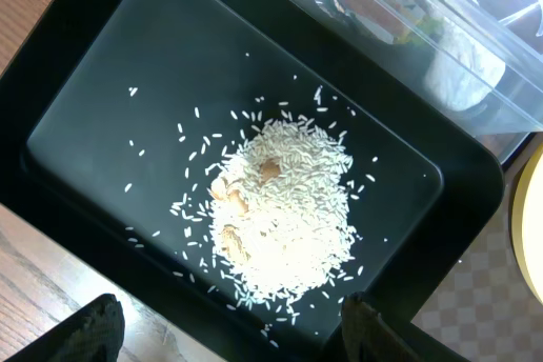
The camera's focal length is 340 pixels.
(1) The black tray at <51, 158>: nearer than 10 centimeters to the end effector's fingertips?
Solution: no
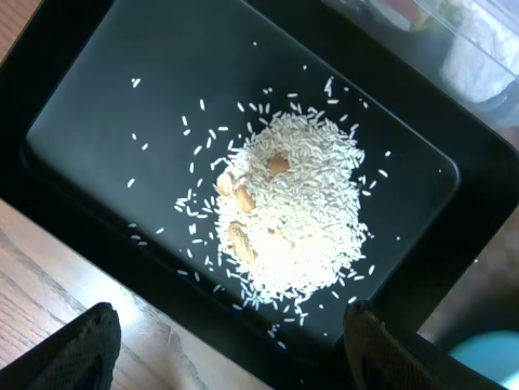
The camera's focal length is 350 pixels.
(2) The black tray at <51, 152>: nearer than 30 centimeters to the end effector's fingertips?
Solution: yes
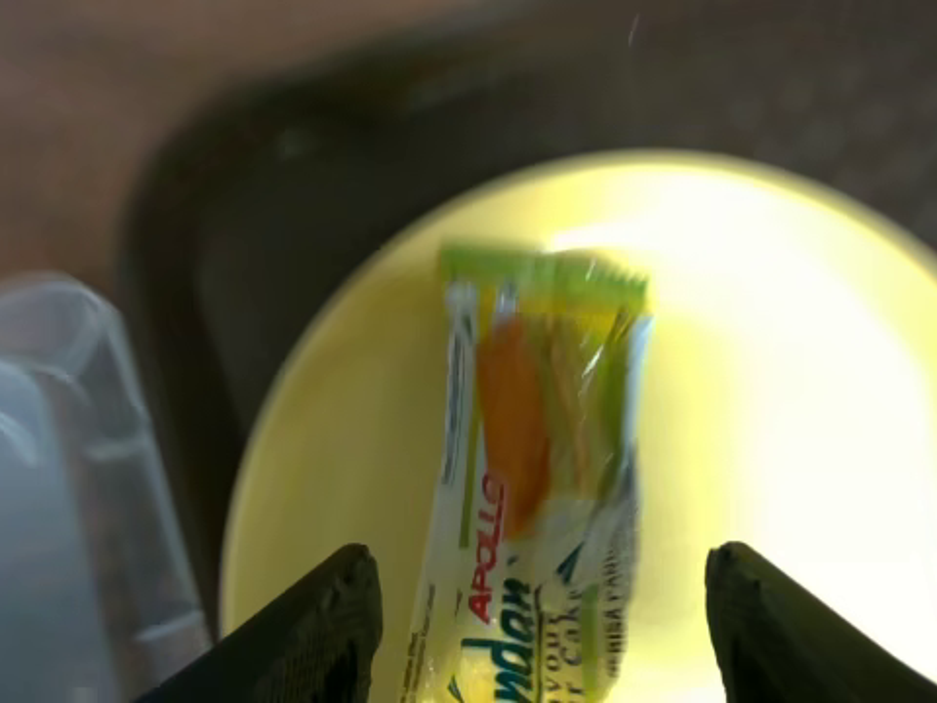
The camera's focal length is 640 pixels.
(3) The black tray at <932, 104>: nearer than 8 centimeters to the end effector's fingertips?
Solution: no
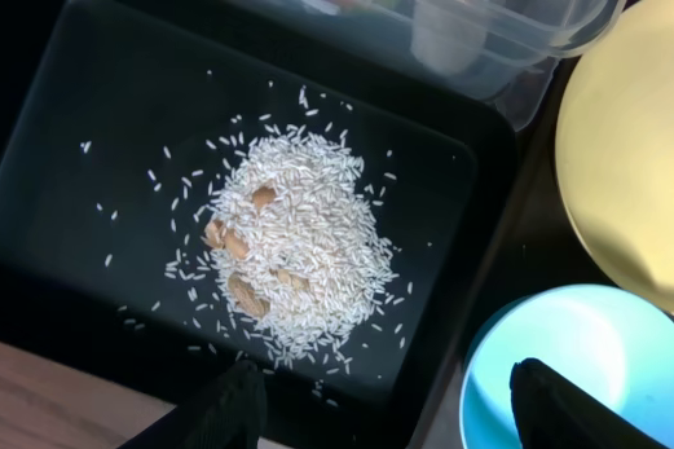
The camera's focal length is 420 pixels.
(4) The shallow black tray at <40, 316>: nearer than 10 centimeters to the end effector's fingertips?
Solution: no
